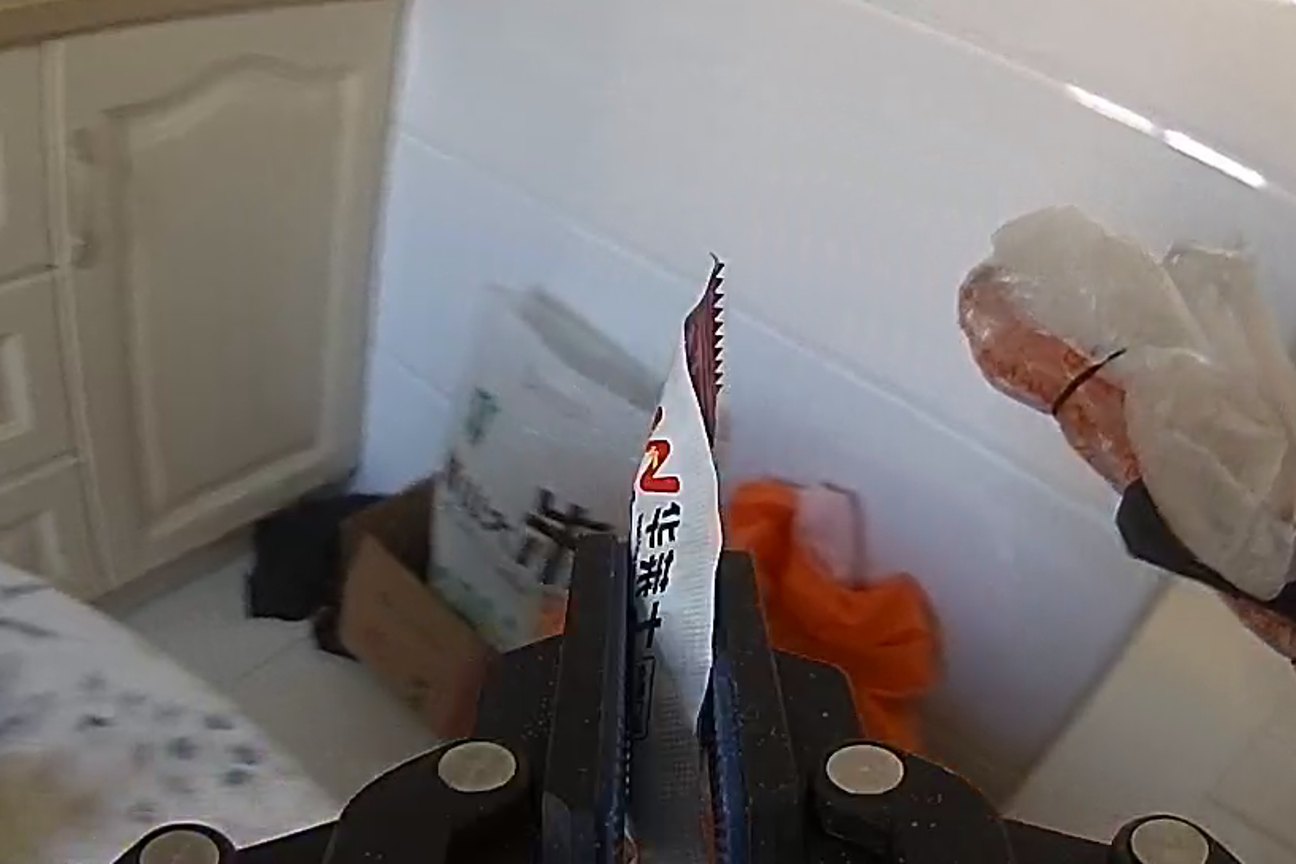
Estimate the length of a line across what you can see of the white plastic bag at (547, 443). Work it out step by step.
True span ≈ 34.5 cm
Edges: (491, 644), (582, 321)
Span in pixels = √((582 - 491)² + (644 - 321)²) = 336 px
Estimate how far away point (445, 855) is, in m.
0.065
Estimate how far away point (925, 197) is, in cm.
75.4
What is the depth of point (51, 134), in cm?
75.0
